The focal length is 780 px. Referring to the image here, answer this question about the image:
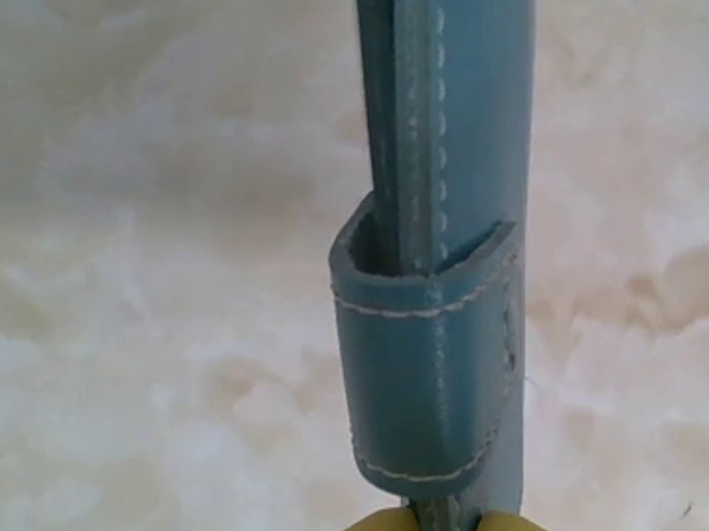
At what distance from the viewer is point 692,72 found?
0.252 metres

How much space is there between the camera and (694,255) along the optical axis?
248 millimetres

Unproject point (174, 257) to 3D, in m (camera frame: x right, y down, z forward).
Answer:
(-0.050, -0.002, 0.226)

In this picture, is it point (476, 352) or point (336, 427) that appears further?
point (336, 427)

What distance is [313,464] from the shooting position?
22.8 centimetres

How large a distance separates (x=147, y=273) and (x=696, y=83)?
18.6 cm

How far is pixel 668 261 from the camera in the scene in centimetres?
24.7

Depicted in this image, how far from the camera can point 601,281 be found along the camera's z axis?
0.243m

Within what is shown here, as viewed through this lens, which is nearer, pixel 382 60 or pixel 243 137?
pixel 382 60

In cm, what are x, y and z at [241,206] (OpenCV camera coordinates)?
(-3.2, -1.7, 23.0)

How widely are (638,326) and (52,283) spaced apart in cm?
17.6

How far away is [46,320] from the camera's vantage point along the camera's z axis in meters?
0.221

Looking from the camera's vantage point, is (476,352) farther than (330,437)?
No

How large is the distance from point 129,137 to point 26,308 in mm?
55

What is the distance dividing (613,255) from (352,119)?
0.094 meters

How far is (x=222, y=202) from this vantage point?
0.229 metres

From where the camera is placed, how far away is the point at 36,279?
221 mm
